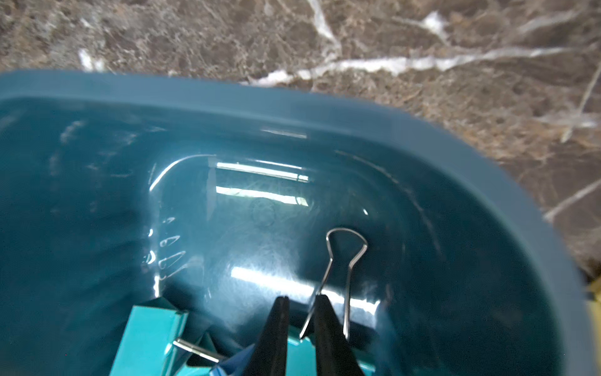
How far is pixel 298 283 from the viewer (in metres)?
0.112

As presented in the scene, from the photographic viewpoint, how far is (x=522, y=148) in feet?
0.284

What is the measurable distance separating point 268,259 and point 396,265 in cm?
6.3

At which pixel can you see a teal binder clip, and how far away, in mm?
[302,350], 103 mm

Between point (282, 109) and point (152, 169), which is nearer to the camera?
point (282, 109)

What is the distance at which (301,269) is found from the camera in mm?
110

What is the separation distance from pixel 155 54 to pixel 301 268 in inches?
5.11

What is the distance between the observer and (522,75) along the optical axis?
0.272 feet

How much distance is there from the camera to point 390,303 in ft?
0.329

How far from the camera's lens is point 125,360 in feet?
0.356

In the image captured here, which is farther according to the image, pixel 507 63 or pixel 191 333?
pixel 191 333

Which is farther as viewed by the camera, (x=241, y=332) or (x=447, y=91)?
(x=241, y=332)

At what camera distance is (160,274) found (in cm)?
12.7

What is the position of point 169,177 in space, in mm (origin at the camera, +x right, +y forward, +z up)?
(-70, 114, 6)

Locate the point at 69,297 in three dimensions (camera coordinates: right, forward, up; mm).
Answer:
(-103, 95, -46)

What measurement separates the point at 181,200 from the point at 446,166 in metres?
0.122

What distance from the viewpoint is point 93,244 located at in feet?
0.329
